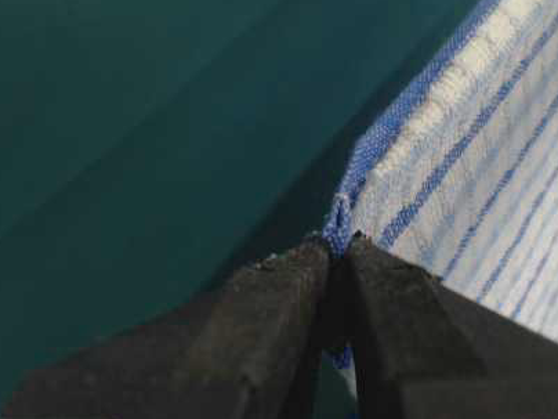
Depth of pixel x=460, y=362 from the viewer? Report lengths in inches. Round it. 4 inches.
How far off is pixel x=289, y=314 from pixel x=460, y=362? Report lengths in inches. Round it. 1 inch.
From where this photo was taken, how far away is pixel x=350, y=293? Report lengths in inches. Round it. 6 inches.
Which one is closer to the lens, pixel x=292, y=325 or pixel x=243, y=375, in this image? Pixel x=243, y=375.
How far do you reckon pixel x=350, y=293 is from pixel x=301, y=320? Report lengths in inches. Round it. 1 inch.
